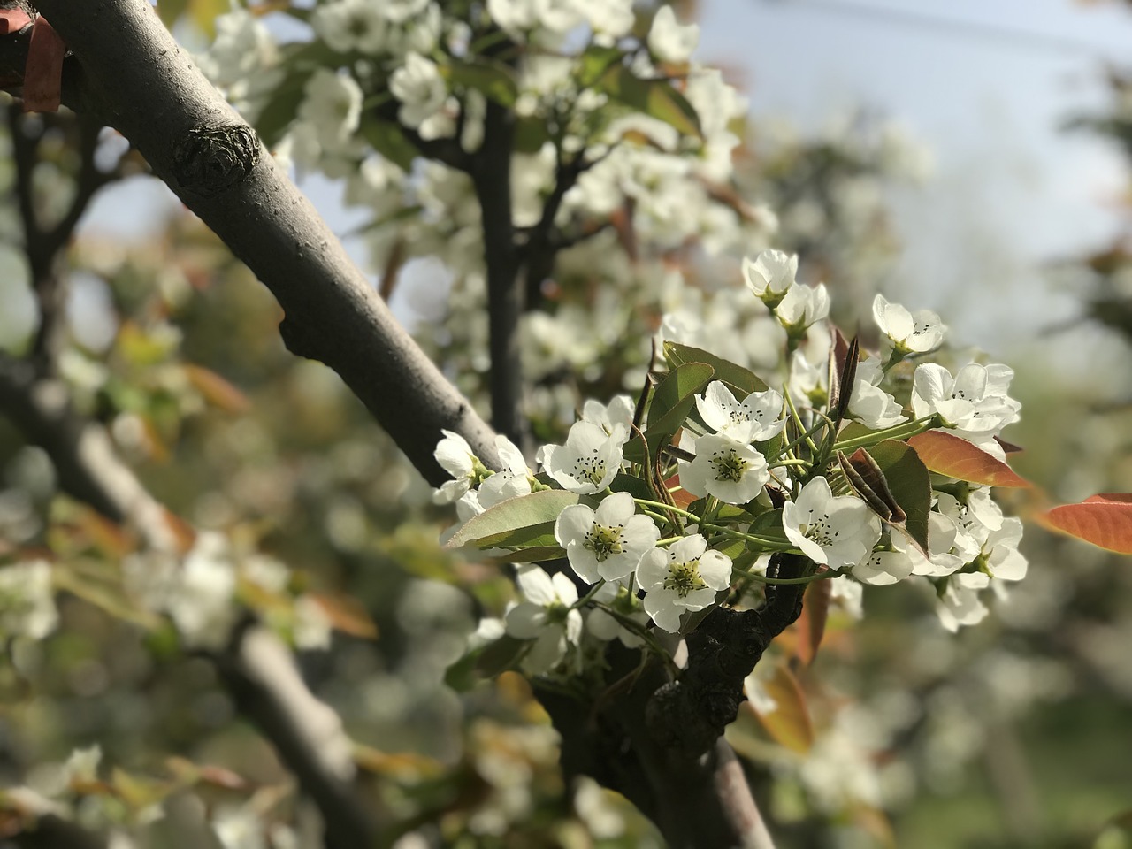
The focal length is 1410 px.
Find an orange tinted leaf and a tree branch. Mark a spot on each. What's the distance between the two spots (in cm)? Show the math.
Orange tinted leaf: pixel (963, 460), depth ≈ 43.5 cm
Tree branch: pixel (501, 271), depth ≈ 69.8 cm
Difference in the image plane ≈ 17.7 cm
Depth difference = 69.8 − 43.5 = 26.3 cm
Straight-line distance = √(difference in the image plane² + depth difference²) = √(17.7² + 26.3²) = 31.7 cm
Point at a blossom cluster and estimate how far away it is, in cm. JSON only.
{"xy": [748, 481], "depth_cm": 42.3}
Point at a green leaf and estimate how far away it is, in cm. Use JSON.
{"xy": [513, 516], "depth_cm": 42.3}
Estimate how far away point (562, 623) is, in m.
0.506
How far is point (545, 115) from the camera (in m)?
0.701
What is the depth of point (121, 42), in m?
0.457
